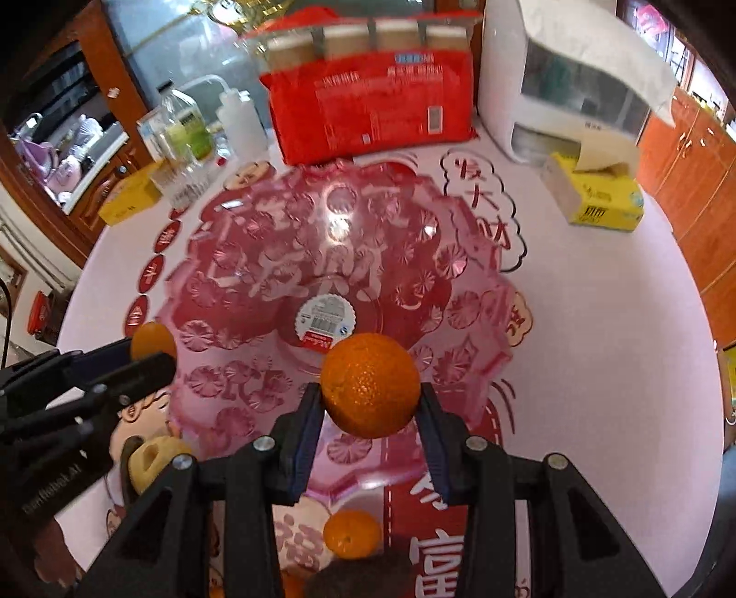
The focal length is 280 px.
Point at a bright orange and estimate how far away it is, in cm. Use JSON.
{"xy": [369, 378], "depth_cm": 10.1}
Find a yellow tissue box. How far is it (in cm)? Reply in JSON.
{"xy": [583, 200], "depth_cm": 23.3}
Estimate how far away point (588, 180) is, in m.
0.24
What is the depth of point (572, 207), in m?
0.26
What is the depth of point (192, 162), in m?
0.33
